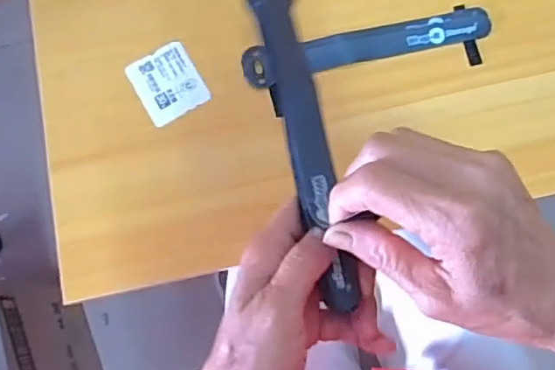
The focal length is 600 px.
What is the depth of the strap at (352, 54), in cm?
48.0
